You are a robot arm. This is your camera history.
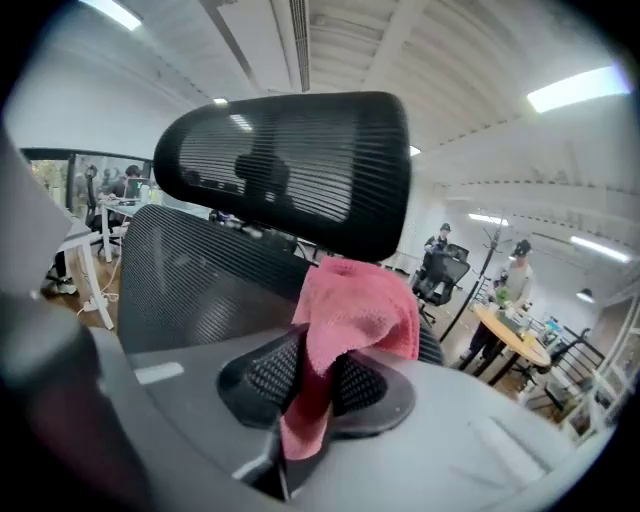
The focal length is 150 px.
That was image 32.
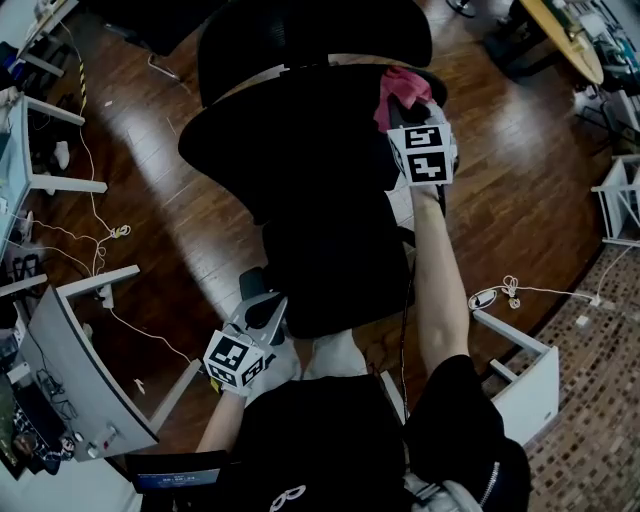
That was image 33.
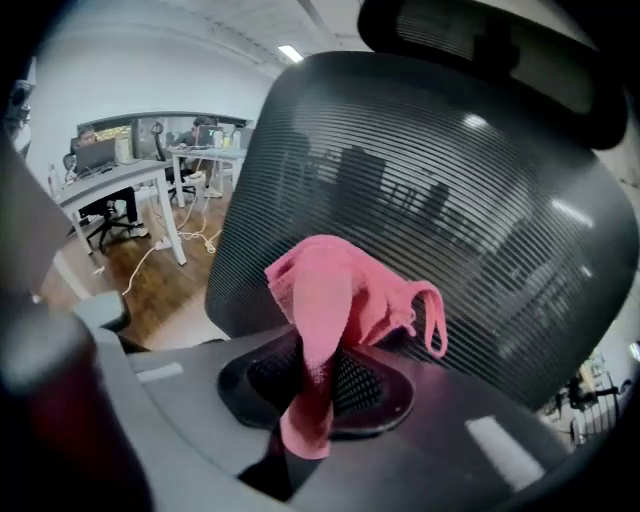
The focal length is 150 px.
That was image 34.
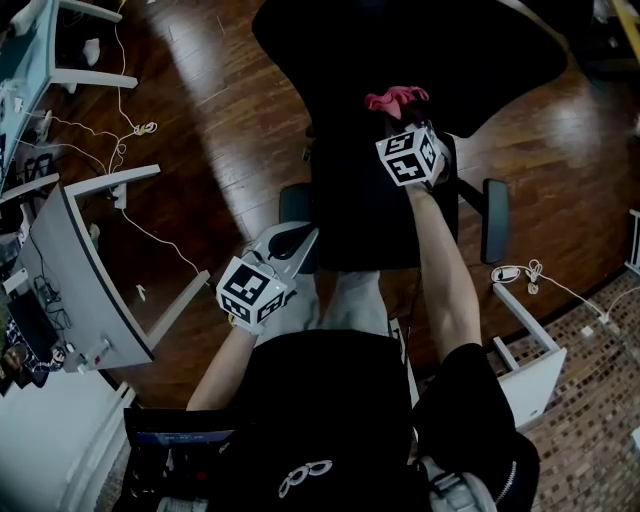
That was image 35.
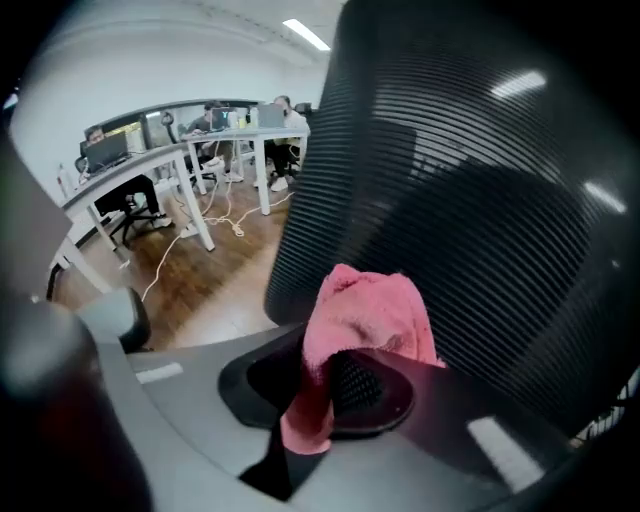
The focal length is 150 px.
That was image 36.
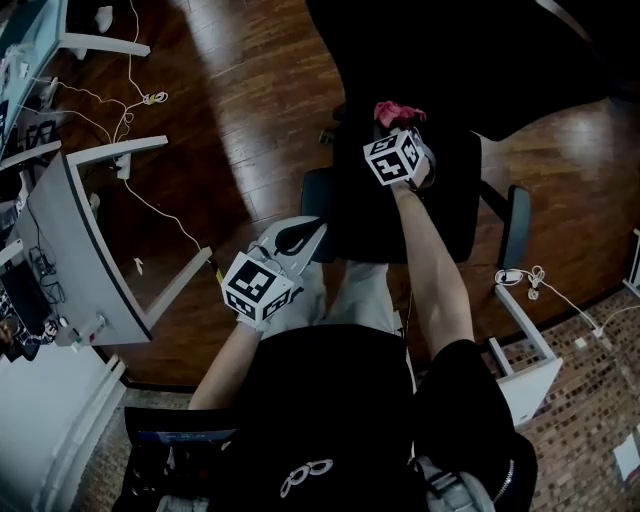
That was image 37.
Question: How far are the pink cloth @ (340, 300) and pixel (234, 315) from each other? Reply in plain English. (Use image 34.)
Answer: The 3D distance between the pink cloth @ (340, 300) and pixel (234, 315) comes to 15.7 cm.

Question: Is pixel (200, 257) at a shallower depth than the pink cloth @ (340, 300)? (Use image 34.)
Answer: No.

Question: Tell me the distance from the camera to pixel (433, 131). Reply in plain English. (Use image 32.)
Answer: Seen from the camera, pixel (433, 131) lies at a depth of 164.5 cm.

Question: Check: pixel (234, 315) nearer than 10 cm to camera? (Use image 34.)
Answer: No.

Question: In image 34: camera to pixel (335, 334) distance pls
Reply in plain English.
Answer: From the lens, pixel (335, 334) is about 8.2 cm away.

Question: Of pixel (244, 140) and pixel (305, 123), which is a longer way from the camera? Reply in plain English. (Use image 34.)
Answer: When pixel (244, 140) and pixel (305, 123) are compared by camera distance, the farther is pixel (244, 140).

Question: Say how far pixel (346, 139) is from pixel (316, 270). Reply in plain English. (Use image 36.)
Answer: As the crow flies, pixel (346, 139) to pixel (316, 270) is 9.5 cm.

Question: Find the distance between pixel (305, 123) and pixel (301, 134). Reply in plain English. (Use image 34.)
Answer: Straight-line distance, pixel (305, 123) to pixel (301, 134): 1.3 cm.

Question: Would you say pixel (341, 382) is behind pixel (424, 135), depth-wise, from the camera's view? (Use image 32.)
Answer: No.

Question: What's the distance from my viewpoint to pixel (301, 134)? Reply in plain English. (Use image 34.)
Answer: Relative to the camera, pixel (301, 134) sits at a depth of 12.2 cm.

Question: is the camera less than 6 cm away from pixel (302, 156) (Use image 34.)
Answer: No.

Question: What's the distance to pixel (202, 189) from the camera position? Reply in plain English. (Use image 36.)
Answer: The photo places pixel (202, 189) at a depth of 152.0 cm.

